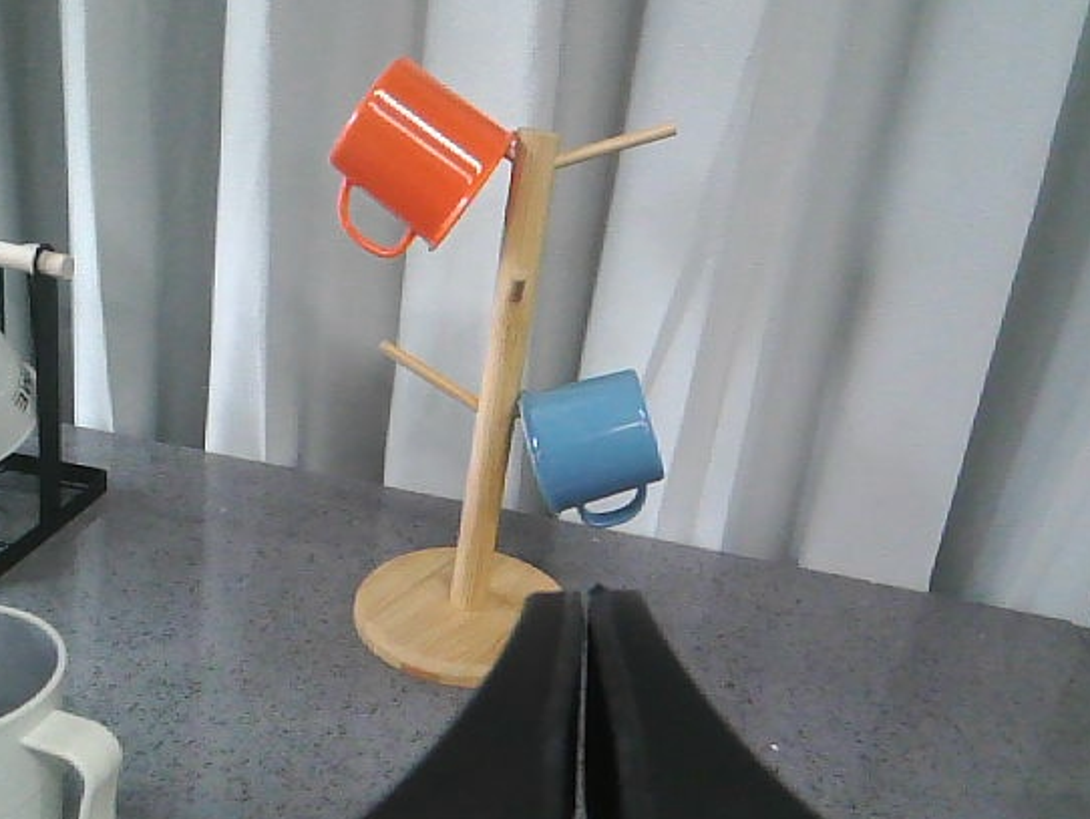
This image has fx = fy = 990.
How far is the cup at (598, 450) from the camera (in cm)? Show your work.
Actual span ≈ 6.8 cm
Opposite edges: (533, 467), (654, 437)
Span in pixels = √((654 − 533)² + (467 − 437)²) = 125 px
Depth = focal length × actual span / span in pixels = 990 × 6.8 / 125 = 53.9 cm
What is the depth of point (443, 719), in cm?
51.4
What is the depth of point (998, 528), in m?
0.722
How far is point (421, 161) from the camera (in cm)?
47.1
